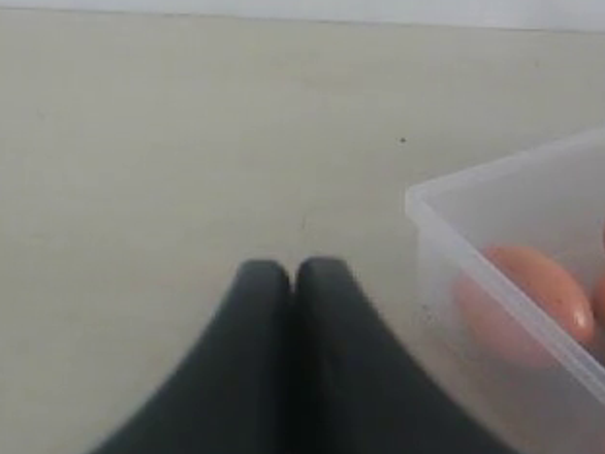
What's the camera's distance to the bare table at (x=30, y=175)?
52 cm from the camera.
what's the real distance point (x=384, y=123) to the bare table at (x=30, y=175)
approx 21 cm
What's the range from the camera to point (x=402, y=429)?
Point (x=402, y=429) sits about 8 cm away.
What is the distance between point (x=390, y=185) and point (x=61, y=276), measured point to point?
Close to 18 cm.
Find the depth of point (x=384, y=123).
It's about 57 cm away.
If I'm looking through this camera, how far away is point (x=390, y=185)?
The depth is 51 cm.
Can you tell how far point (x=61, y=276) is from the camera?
It's roughly 45 cm from the lens.
